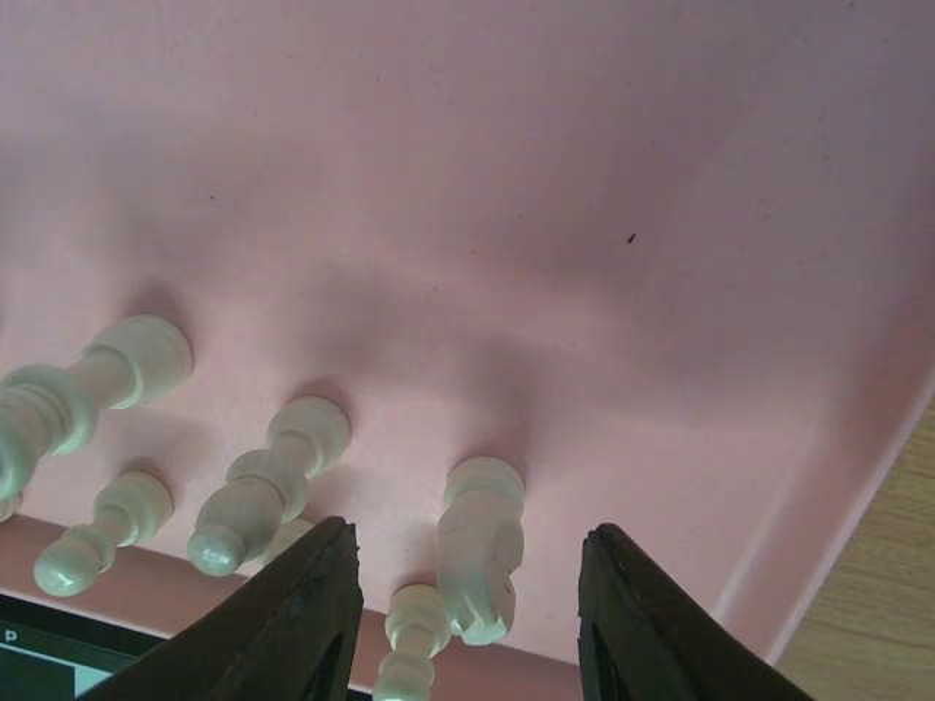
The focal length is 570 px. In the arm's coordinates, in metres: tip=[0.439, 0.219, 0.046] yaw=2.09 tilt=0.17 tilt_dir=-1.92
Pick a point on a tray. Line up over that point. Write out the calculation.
Tray: at (512, 175)
Spot straight below the gripper: (474, 552)
Error right in the image ≈ 0.003 m
Error up in the image ≈ 0.059 m
Image right, in the arm's axes = (cos(yaw), sin(yaw)) = (cos(2.09), sin(2.09)) = (-0.496, 0.868)
Image up, in the arm's axes = (-sin(yaw), cos(yaw)) = (-0.868, -0.496)
Move = error right * image right + error up * image up = 0.003 * (-0.496, 0.868) + 0.059 * (-0.868, -0.496) = (-0.053, -0.027) m
Target = tip + move = (0.439, 0.219) + (-0.053, -0.027) = (0.386, 0.192) m
Length of the move = sqrt((-0.053)^2 + (-0.027)^2) = 0.059 m
Lined up to begin with (within 0.02 m)? 0.059 >= 0.02, so no
